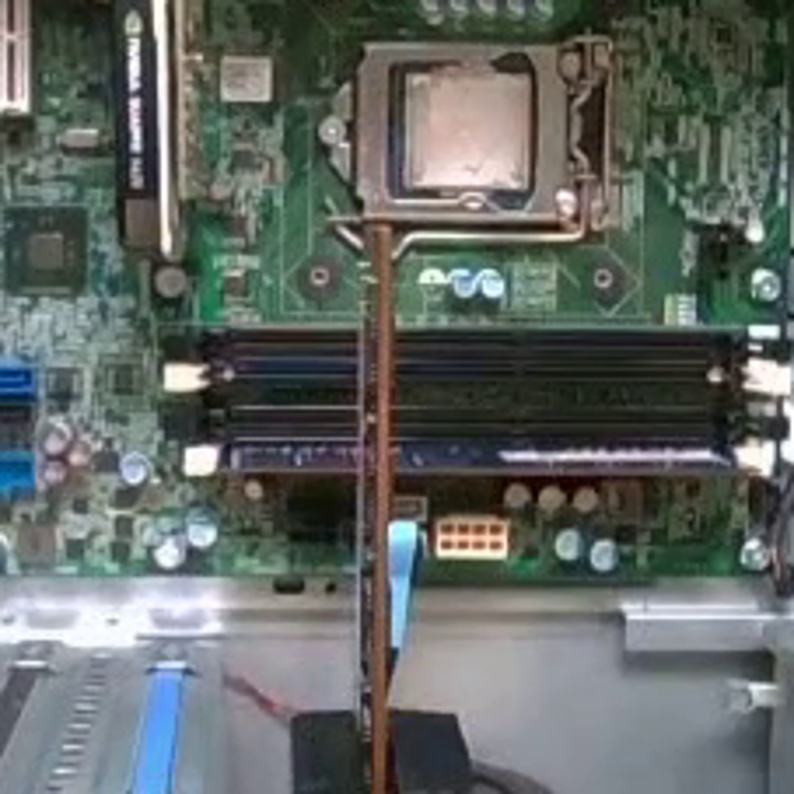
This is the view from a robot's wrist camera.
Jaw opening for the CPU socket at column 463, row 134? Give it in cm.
4.7 centimeters.
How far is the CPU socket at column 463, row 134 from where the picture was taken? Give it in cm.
35.7 centimeters.
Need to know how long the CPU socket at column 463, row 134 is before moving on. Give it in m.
0.069 meters.
